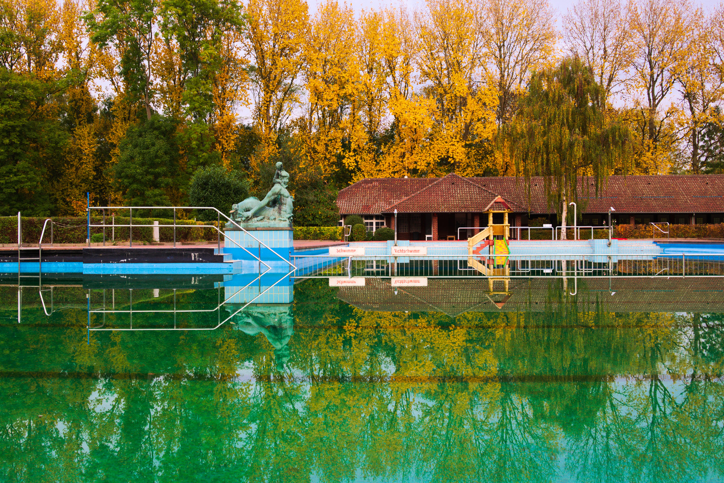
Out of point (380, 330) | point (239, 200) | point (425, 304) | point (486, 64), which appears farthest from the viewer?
point (486, 64)

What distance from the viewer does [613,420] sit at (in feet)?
13.7

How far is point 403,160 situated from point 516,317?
32.0 m

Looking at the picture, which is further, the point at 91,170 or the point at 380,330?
the point at 91,170

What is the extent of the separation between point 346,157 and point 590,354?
3451 centimetres

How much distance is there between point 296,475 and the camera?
3.41 metres

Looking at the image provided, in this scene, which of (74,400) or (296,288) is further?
(296,288)

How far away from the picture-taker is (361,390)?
4878 millimetres

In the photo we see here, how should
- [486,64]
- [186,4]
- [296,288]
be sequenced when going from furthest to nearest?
1. [486,64]
2. [186,4]
3. [296,288]

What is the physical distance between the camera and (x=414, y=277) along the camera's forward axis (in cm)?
1476

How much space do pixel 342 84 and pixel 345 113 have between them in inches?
129

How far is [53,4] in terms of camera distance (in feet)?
117

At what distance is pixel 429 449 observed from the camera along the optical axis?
12.2ft

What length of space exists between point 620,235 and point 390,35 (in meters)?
20.4

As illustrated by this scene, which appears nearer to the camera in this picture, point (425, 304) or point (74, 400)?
point (74, 400)

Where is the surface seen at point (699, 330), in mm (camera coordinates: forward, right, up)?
(7265, 4590, -1211)

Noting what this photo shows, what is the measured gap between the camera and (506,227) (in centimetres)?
2304

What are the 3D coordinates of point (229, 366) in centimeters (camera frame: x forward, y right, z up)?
(567, -139, -132)

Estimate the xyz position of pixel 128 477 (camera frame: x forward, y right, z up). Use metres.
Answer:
(3.40, -1.47, -1.48)

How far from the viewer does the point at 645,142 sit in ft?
130

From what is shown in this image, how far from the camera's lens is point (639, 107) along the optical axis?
4081 centimetres

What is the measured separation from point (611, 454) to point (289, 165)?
2817 cm

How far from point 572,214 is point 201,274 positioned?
23951mm
